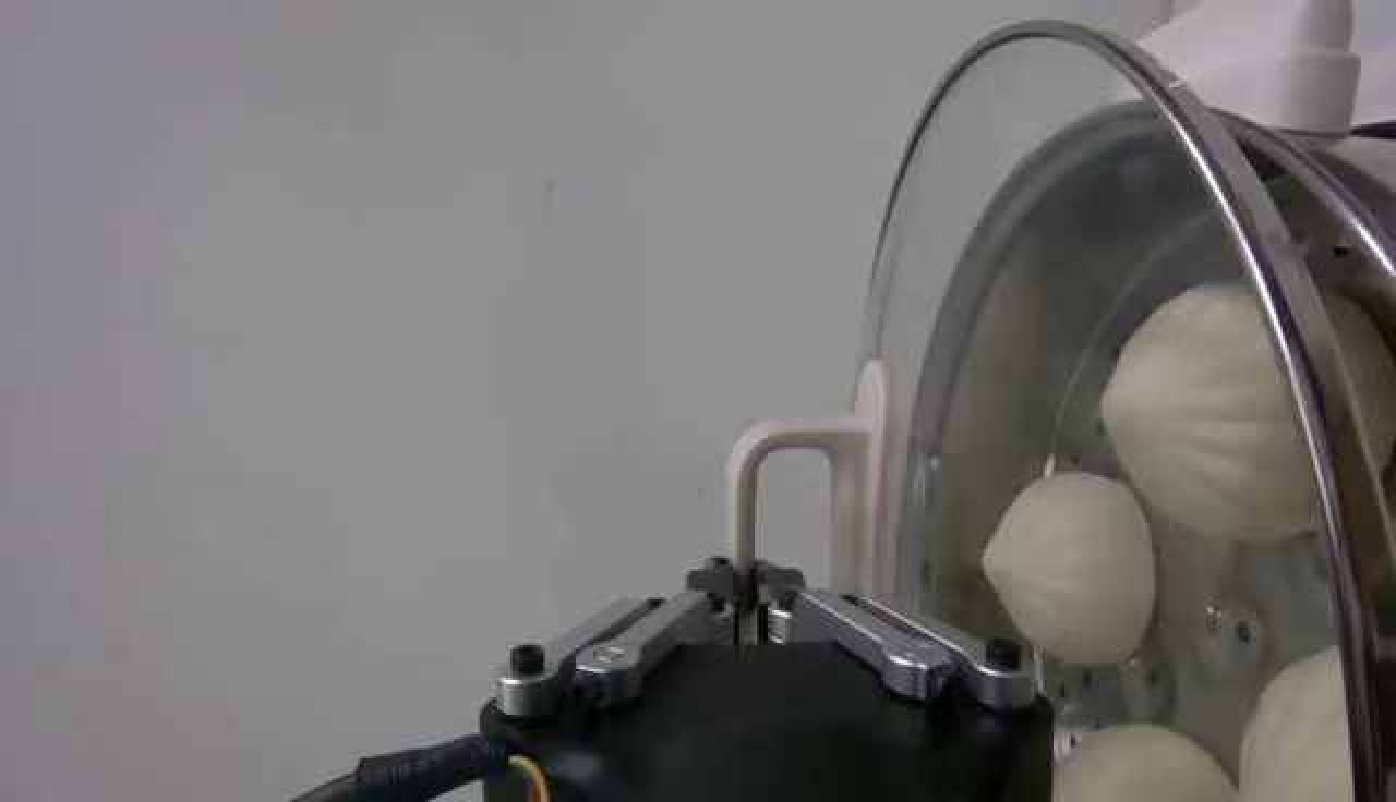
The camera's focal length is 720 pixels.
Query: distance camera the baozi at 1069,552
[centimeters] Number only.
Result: 27.3
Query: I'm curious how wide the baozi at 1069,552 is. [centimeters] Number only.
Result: 6.4
